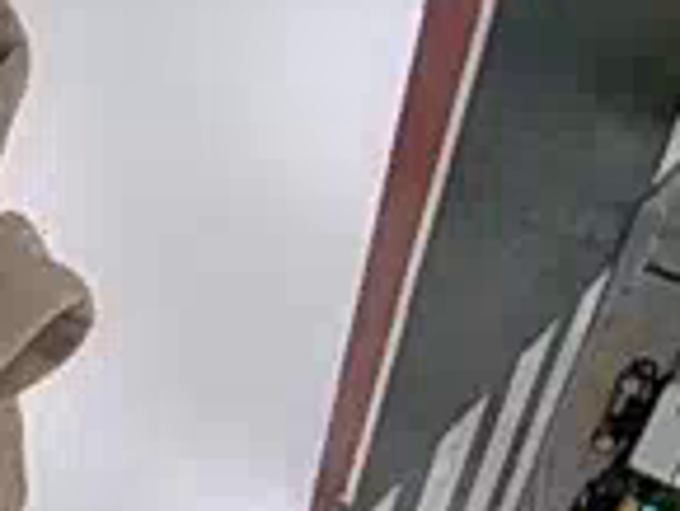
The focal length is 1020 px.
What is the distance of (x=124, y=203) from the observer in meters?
0.388

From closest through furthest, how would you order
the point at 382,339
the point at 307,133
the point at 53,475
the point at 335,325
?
1. the point at 53,475
2. the point at 307,133
3. the point at 335,325
4. the point at 382,339

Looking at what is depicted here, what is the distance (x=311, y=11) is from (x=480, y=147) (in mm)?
3134

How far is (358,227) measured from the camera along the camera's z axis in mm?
606

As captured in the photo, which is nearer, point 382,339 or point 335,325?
point 335,325

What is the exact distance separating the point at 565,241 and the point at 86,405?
188.67 inches

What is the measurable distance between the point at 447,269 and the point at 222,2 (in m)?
3.363

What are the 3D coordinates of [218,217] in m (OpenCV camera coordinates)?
(-0.055, -0.017, 0.457)

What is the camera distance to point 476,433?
16.589 ft

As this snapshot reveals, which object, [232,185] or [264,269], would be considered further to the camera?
[264,269]

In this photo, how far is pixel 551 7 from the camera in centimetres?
360.9

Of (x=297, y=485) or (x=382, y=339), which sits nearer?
(x=297, y=485)

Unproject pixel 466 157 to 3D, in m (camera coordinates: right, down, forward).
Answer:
(0.376, -0.306, 3.464)

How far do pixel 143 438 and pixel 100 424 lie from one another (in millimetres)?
44

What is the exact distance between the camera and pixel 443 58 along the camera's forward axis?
119.28 inches

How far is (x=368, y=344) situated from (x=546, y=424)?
333.3 cm

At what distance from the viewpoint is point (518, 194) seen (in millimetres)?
4107

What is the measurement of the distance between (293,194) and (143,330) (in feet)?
0.385

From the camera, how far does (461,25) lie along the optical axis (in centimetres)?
299.3

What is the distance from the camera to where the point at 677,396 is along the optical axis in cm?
814.8

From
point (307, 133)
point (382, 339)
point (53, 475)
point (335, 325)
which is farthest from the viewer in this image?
point (382, 339)

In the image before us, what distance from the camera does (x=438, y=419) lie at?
14.490 feet

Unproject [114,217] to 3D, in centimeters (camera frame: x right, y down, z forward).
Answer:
(-8.6, -1.5, 38.5)
